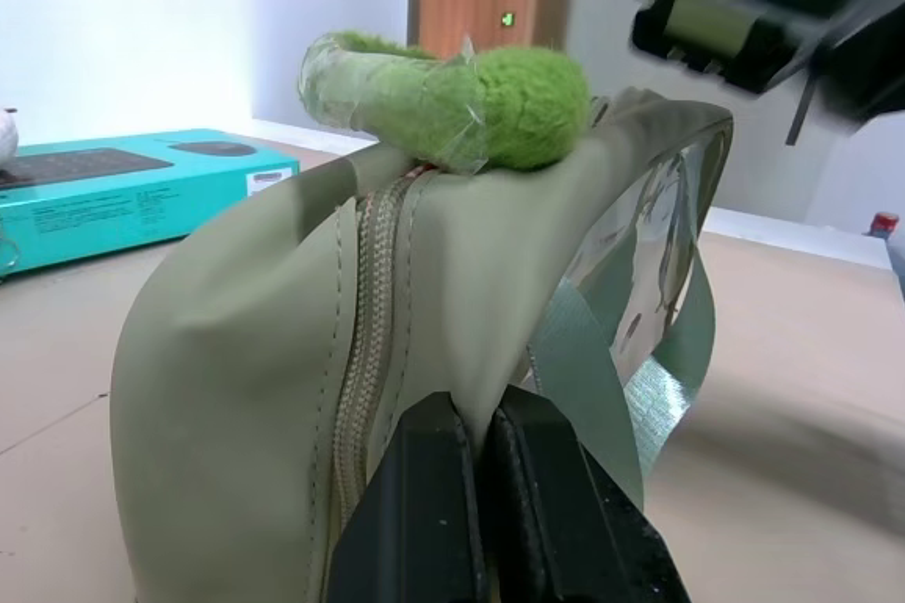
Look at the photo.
width of the green plush keychain seen at (x=508, y=105)? Report lengths in cm. Tell me briefly. Looks like 1.9 centimetres.
Please estimate the real-world length of the green plush keychain seen at (x=508, y=105), taking its longest visible dimension. Report lengths in cm. Tell me briefly. That's around 6.1 centimetres.
How far into the scene is the green plush keychain seen at (x=508, y=105), counting from the camera? Report lengths in cm. Tell me briefly. Somewhere near 10.8 centimetres.
Along the viewing direction, how far away is the zipper seen at (x=379, y=212)? Report lengths in cm. Tell me briefly. Approximately 10.8 centimetres.
